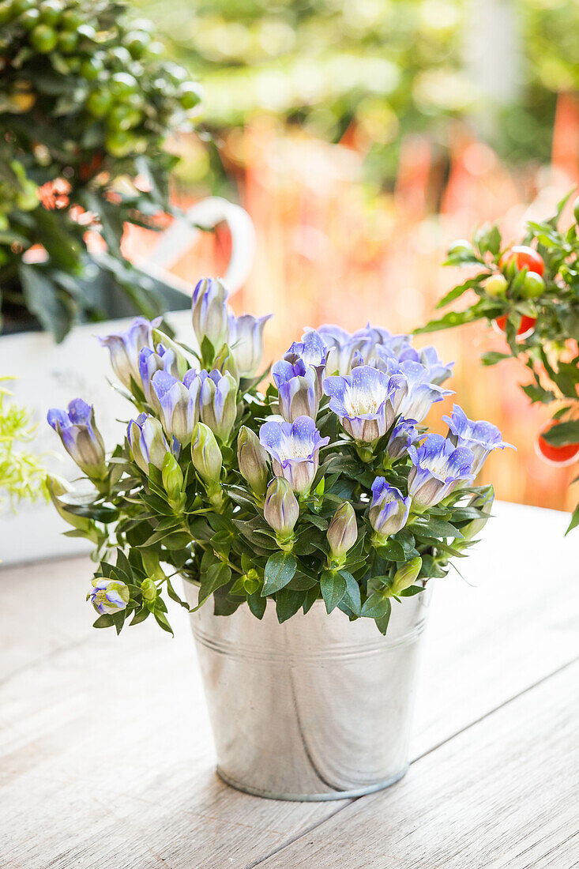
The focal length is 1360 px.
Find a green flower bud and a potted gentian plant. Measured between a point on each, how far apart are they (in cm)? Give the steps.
Green flower bud: pixel (207, 460), depth: about 73.1 cm
Potted gentian plant: pixel (282, 532), depth: about 71.1 cm
Difference across the image: about 5.5 cm
Depth difference = 73.1 - 71.1 = 2.0 cm
Straight-line distance = sqrt(difference across the image^2 + depth difference^2) = sqrt(5.5^2 + 2.0^2) = 5.9 cm
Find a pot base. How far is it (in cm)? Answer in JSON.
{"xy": [311, 795], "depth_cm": 80.9}
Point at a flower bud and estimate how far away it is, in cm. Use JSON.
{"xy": [80, 437], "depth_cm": 78.6}
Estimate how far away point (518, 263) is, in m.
0.877
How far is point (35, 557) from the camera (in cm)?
119.2
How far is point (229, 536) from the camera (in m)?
0.749
